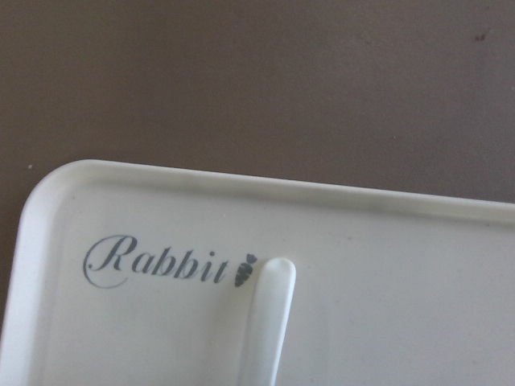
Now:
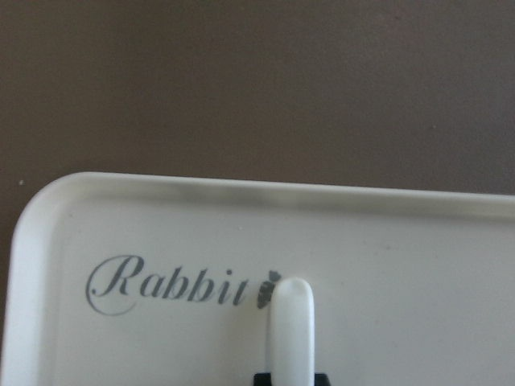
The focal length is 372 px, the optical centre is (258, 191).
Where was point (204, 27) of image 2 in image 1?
[202, 40]
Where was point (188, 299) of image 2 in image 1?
[174, 276]
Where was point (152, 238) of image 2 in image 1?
[145, 221]
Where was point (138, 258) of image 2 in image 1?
[132, 238]
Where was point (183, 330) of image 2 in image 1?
[169, 304]
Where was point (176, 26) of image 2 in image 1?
[177, 37]
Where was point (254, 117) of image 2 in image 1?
[241, 120]
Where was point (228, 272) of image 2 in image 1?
[211, 253]
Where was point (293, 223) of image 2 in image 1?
[270, 214]
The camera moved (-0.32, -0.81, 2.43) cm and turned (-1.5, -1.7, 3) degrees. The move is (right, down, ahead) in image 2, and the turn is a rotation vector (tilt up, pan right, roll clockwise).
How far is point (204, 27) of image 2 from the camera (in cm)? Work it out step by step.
In image 1: (202, 40)
Lens distortion: small
With the camera's turn undone = (202, 40) rotated by (1.5, 1.7, -3) degrees = (205, 32)
Disparity in y = 32 - 27 = 5 px, too small to triangulate
Estimated depth ≈ 17.4 cm
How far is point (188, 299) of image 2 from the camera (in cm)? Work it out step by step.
In image 1: (174, 276)
Lens distortion: small
With the camera's turn undone = (174, 276) rotated by (1.5, 1.7, -3) degrees = (190, 269)
Disparity in y = 269 - 299 = -30 px
Pixels from centre = 269 - 191 = 78 px
Depth = (focal length × move down - pixels from centre × move ahead) / disparity = (372 × (-0.81) - 78 × 2.43) / (-30) = (-301.32 - 189.54) / (-30) = -490.86 / (-30) = 16.4 cm
